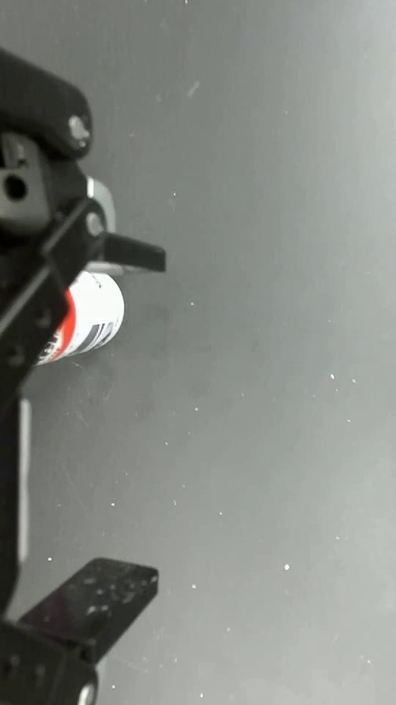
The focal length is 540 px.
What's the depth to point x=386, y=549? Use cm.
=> 33.1
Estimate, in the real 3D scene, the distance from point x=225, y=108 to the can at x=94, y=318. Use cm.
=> 15.2
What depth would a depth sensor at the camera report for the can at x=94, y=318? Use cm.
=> 28.1
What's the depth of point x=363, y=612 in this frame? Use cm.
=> 33.7
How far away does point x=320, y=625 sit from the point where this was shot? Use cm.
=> 34.1
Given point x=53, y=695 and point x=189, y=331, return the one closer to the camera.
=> point x=53, y=695
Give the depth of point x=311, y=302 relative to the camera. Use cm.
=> 32.2
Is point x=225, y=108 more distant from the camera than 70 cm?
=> No
